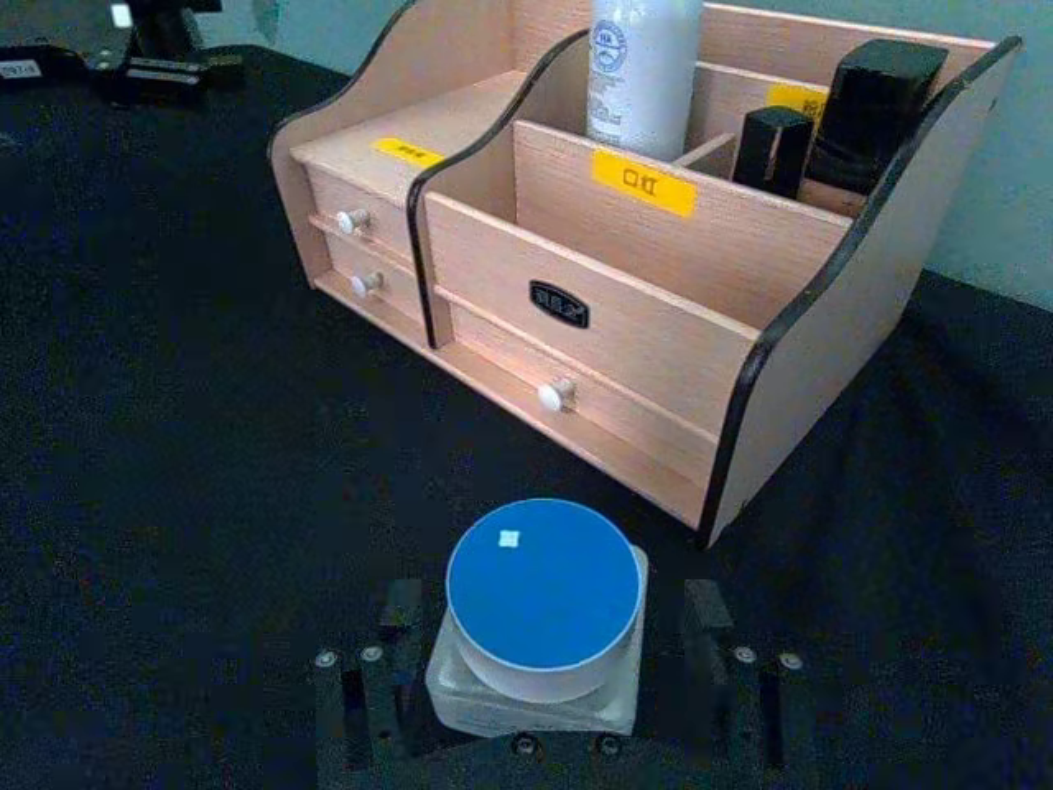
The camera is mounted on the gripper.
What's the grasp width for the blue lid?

approx. 5.1 centimetres

